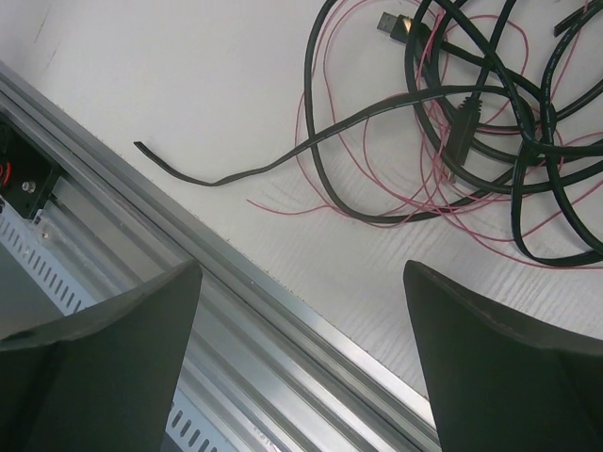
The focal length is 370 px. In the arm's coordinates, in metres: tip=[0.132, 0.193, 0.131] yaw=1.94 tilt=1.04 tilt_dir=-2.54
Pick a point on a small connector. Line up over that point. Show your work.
Small connector: at (465, 121)
Going straight down, the gripper lands at: (364, 273)
Gap right in the image ~ 0.071 m
Gap up in the image ~ 0.093 m
Image right, in the arm's axes = (cos(yaw), sin(yaw)) = (cos(1.94), sin(1.94)) = (-0.361, 0.933)
Image up, in the arm's axes = (-sin(yaw), cos(yaw)) = (-0.933, -0.361)
Move = gap right * image right + gap up * image up = 0.071 * (-0.361, 0.933) + 0.093 * (-0.933, -0.361) = (-0.112, 0.033) m
Goal = tip + move = (0.132, 0.193) + (-0.112, 0.033) = (0.020, 0.226) m
Length of the move = sqrt((-0.112)**2 + 0.033**2) = 0.117 m
Lined up before the move (within 0.02 m)? 0.117 >= 0.02, so no
